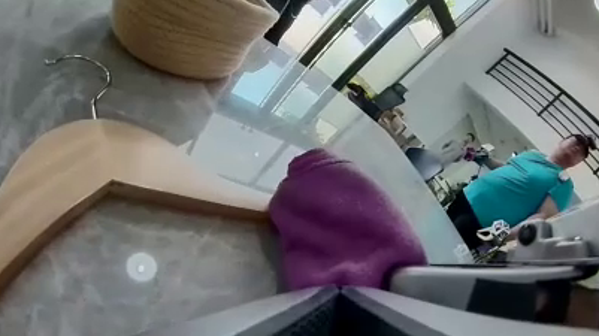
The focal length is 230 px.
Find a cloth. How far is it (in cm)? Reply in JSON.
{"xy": [341, 227], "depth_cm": 13.4}
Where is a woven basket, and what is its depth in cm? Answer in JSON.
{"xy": [188, 29], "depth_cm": 14.5}
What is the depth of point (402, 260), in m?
0.12
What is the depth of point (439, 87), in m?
4.18
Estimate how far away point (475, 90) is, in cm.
421.9
